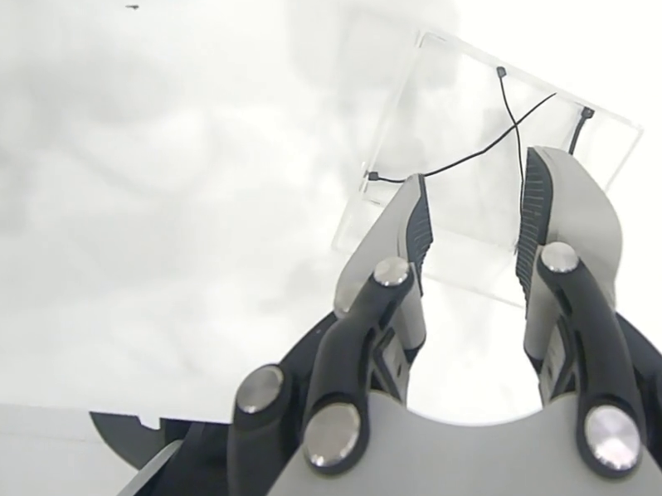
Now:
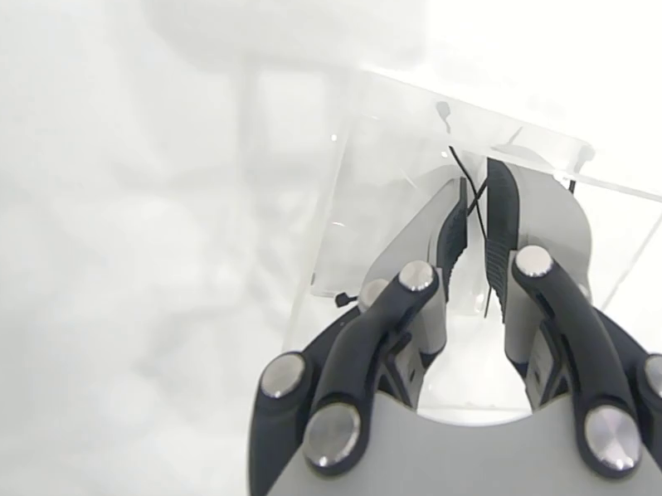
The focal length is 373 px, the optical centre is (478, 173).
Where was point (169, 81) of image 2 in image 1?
[300, 25]
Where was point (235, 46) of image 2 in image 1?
[344, 3]
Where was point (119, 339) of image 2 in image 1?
[230, 219]
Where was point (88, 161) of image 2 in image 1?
[241, 76]
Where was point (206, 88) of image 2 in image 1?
[322, 31]
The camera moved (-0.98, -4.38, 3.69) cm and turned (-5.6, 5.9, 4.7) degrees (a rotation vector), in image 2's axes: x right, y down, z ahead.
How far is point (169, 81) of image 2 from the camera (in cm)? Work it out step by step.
Match in image 1: (300, 25)
Lens distortion: small
Without the rotation = (300, 25) rotated by (5.6, -5.9, -4.7) degrees = (226, -11)
Disparity in y = -11 − 81 = -92 px
Pixels from centre = -11 − 173 = -184 px
Depth = (focal length × move down − pixels from centre × move ahead) / disparity = (373 × (-4.38) − (-184) × 3.69) / (-92) = (-1633.74 − (-678.96)) / (-92) = -954.78 / (-92) = 10.4 cm
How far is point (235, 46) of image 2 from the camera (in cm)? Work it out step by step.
Match in image 1: (344, 3)
Lens distortion: small
Without the rotation = (344, 3) rotated by (5.6, -5.9, -4.7) degrees = (274, -38)
Disparity in y = -38 − 46 = -84 px
Pixels from centre = -38 − 173 = -211 px
Depth = (focal length × move down − pixels from centre × move ahead) / disparity = (373 × (-4.38) − (-211) × 3.69) / (-84) = (-1633.74 − (-778.59)) / (-84) = -855.15 / (-84) = 10.2 cm
